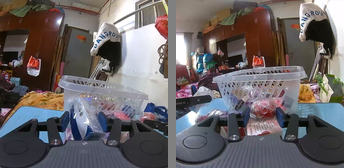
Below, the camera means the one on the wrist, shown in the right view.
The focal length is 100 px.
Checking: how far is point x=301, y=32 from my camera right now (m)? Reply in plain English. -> Point x=301, y=32 sits about 1.0 metres away.
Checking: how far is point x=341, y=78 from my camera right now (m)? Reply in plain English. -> Point x=341, y=78 sits about 0.8 metres away.
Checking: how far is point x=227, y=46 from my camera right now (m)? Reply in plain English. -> Point x=227, y=46 sits about 3.3 metres away.
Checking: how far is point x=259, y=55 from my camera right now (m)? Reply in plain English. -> Point x=259, y=55 sits about 2.5 metres away.
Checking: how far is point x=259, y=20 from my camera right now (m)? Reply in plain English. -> Point x=259, y=20 sits about 2.2 metres away.
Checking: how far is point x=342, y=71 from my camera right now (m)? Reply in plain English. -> Point x=342, y=71 sits about 0.8 metres away.
